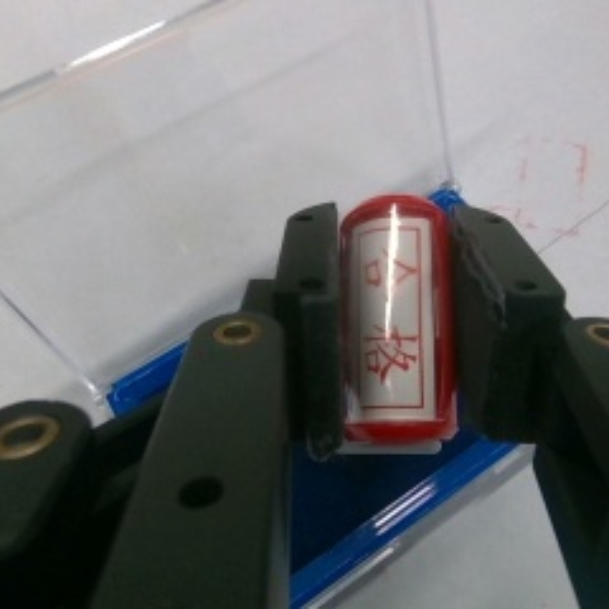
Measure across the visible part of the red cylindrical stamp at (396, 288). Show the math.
Real size: about 4.7 cm
Opposite edges: (394, 196), (401, 442)
Apparent size = sqrt((401 - 394)^2 + (442 - 196)^2) = 246 px
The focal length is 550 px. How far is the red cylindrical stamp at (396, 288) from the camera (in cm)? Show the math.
Depth = focal length * real size / apparent size = 550 * 4.7 / 246 = 10.5 cm
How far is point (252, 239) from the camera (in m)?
0.204
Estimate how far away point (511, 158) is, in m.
0.217
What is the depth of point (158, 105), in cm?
23.0
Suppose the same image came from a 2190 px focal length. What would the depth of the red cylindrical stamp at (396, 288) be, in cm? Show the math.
Depth = focal length * real size / apparent size = 2190 * 4.7 / 246 = 41.8 cm
